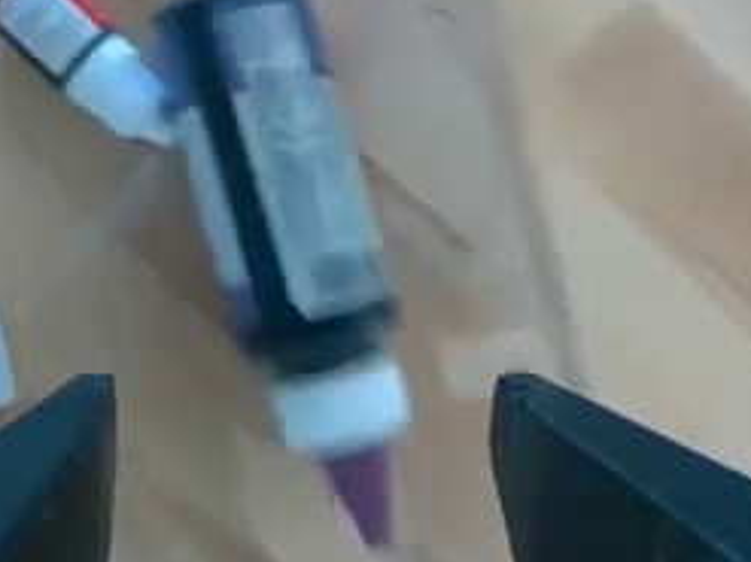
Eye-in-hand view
[request] A case fits the white cap at pixel (342, 411) snugly. Would there be room to spare if the labelled bottle at pixel (259, 126) were put in it instead?
[reply] no
[request] If the white cap at pixel (342, 411) and the labelled bottle at pixel (259, 126) were each packed in a box cut exactly to size, which box would the white cap at pixel (342, 411) go into, the smaller box or the bigger box?
[reply] the smaller box
[request] Which side border of the image, right or left, has less space between it and the labelled bottle at pixel (259, 126)?
[reply] left
